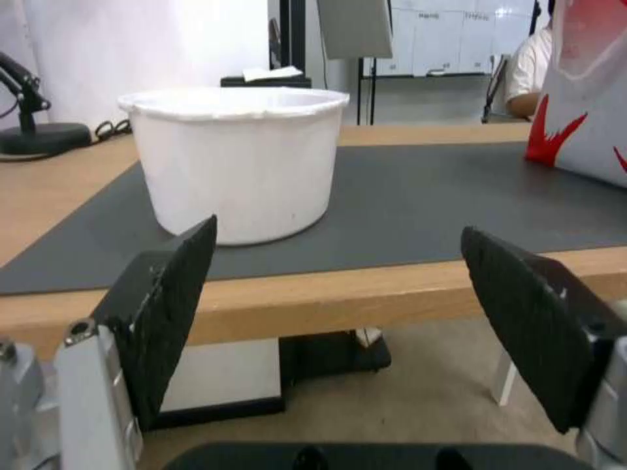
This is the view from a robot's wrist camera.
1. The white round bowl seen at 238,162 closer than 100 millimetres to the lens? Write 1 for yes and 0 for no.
0
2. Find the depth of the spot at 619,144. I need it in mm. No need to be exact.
410
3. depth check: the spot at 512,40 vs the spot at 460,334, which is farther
spot at 512,40
